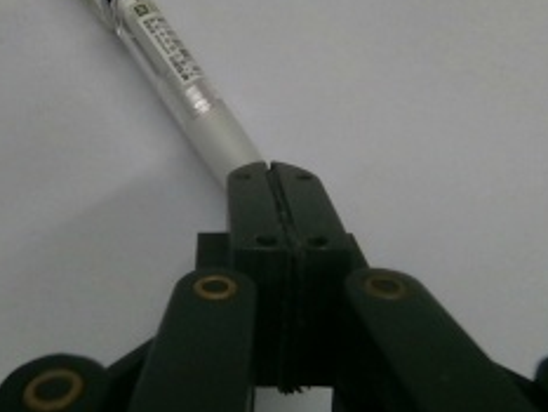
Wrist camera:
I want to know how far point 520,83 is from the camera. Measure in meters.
approx. 0.15 meters
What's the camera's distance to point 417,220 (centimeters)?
approx. 13 centimeters
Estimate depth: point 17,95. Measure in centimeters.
approx. 12 centimeters
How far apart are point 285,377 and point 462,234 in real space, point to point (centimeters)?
approx. 7 centimeters
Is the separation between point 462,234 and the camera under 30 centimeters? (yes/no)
yes
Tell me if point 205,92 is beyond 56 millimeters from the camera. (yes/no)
yes
